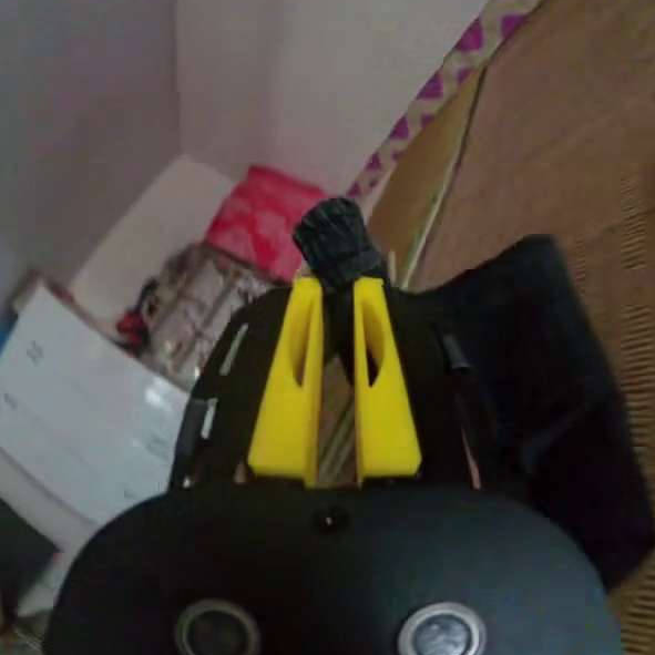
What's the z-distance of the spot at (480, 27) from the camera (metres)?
1.24m
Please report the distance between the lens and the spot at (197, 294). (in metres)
3.74m
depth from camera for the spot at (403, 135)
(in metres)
2.37m
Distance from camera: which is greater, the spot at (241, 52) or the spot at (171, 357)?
the spot at (171, 357)
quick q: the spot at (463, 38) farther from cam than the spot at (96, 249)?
no
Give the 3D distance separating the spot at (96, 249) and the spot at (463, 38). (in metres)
4.56m
